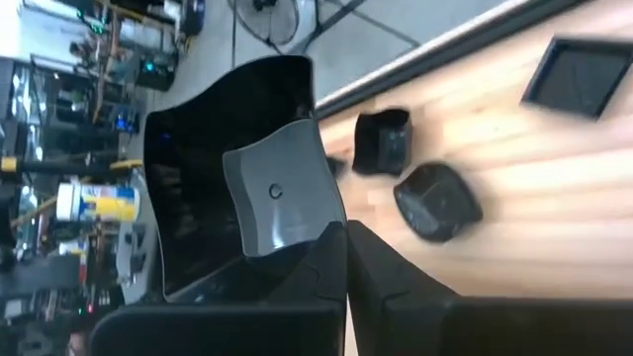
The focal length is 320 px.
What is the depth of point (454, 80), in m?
0.37
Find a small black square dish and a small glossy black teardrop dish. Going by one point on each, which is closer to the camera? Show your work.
Small black square dish: pixel (584, 65), depth ≈ 26.9 cm
Small glossy black teardrop dish: pixel (436, 201), depth ≈ 36.6 cm
Depths: 26.9 < 36.6
Closer: small black square dish
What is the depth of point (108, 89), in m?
4.71
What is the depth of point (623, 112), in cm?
25.3
